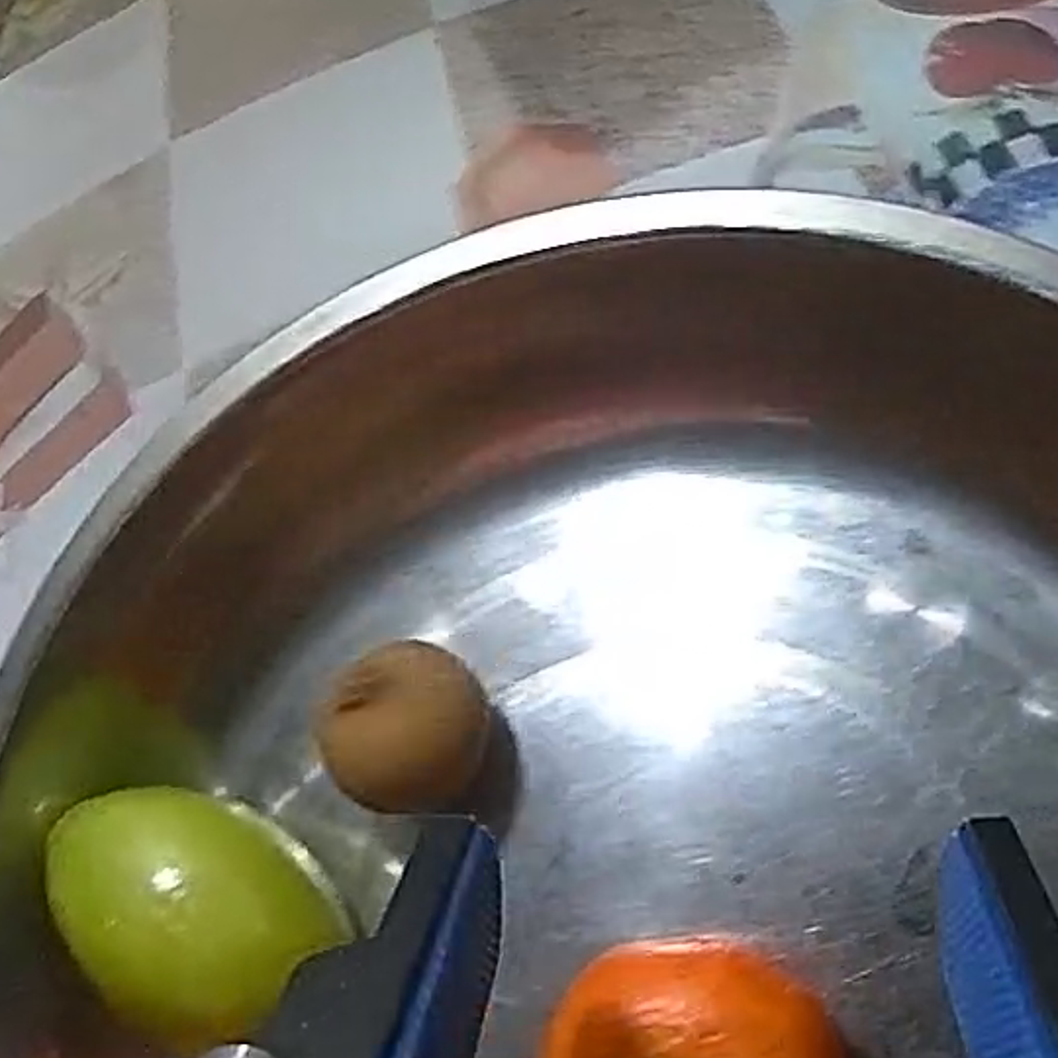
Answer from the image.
If your gaze crosses the photo side to side and lands on the small brown fruit at (402,729) earlier than the green fruit at (189,917), which edge is it heading toward, left or right? left
If the camera were pointing due north, would the green fruit at (189,917) be east or west of the small brown fruit at (402,729)? west
